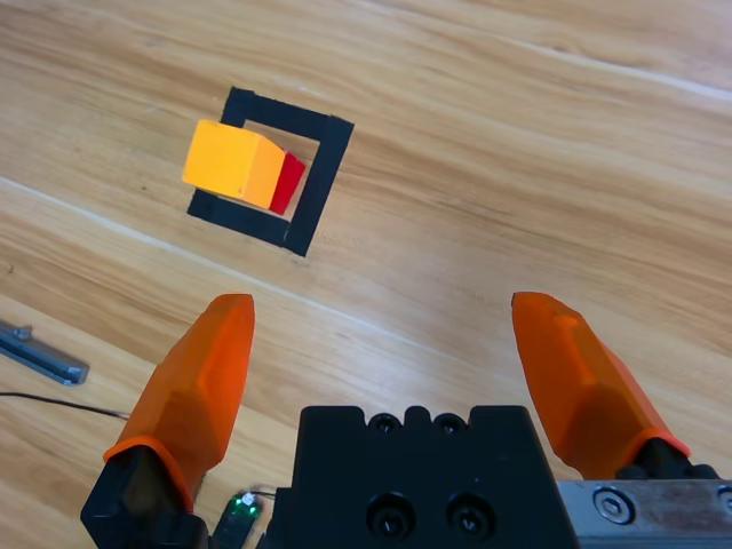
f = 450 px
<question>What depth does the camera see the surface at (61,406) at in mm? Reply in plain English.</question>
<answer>The distance from the camera to the surface at (61,406) is 360 millimeters.</answer>
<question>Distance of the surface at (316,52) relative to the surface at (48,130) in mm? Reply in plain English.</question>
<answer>The estimated distance from the surface at (316,52) to the surface at (48,130) is 235 millimeters.</answer>
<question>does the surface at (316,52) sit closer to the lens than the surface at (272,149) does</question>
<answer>Nope.</answer>
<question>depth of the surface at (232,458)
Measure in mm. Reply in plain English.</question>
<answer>From the lens, the surface at (232,458) is about 332 millimeters away.</answer>
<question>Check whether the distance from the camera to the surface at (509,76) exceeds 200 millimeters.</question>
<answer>Yep.</answer>
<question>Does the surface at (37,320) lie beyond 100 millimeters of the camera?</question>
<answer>Yep.</answer>
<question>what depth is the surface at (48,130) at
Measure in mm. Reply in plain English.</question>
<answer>Relative to the camera, the surface at (48,130) sits at a depth of 368 millimeters.</answer>
